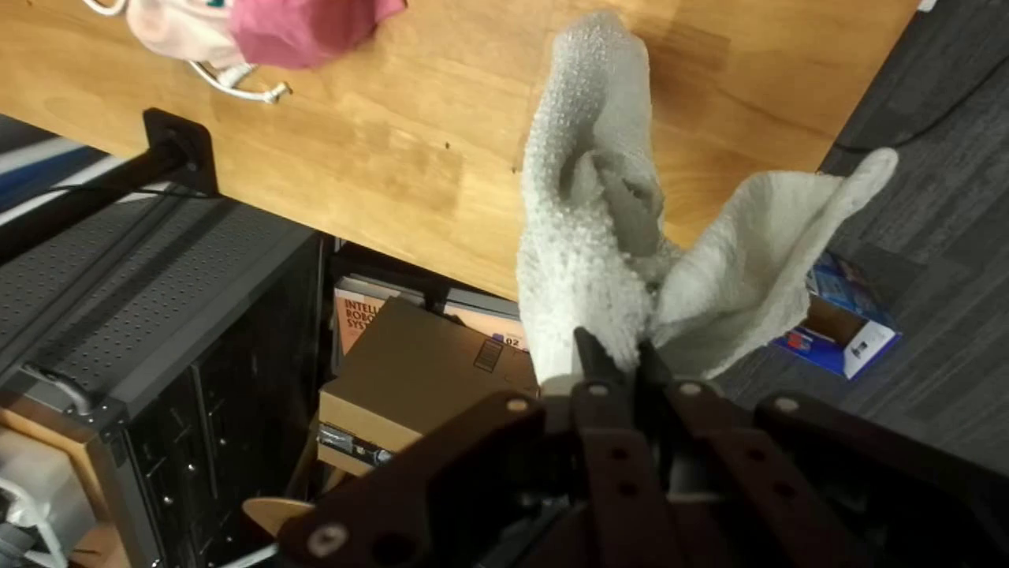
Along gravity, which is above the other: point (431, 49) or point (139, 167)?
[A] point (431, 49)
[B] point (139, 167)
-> B
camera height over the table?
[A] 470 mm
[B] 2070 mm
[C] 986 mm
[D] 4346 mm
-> A
